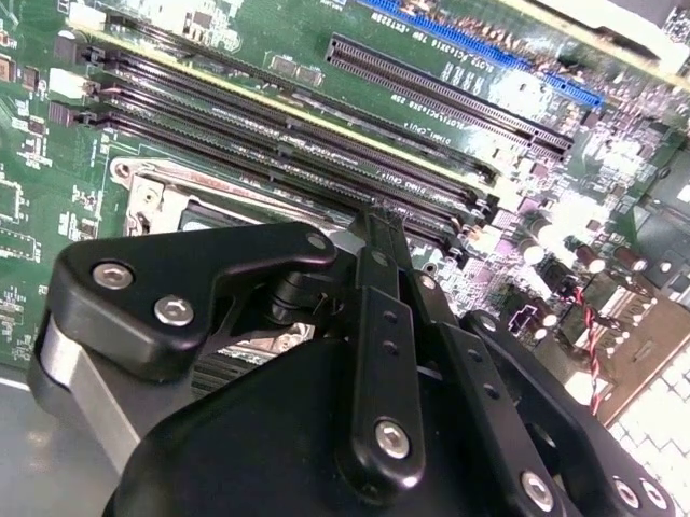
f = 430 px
Question: Of point (657,391) and point (133,379), is the latter farther from the camera?
Answer: no

Question: In this picture, how far from the camera is point (66,471)? Round it. Reply in plain English.
Answer: Depth: 7 inches.

Question: Point (309,17) — depth? Round it. Reply in plain English.
Answer: Depth: 5 inches.

Question: At what distance from the camera does point (684,220) appear? Round it. Reply in plain English.
Answer: I'd estimate 6 inches.

Question: What depth does the camera see point (240,284) at? Round it. Reply in plain English.
Answer: It's roughly 4 inches from the lens.

Question: Distance of point (556,318) from the lens? Round it. Reply in plain English.
Answer: Roughly 7 inches from the viewpoint.

Question: How far apart, point to point, are point (133,379) and point (657,391)? Round it. Reply in plain English.
Answer: They're about 7 inches apart.

Question: Could you tell me how far apart point (66,471) and point (240,284) really are? Round it. Reply in plain English.
Answer: They're about 6 inches apart.

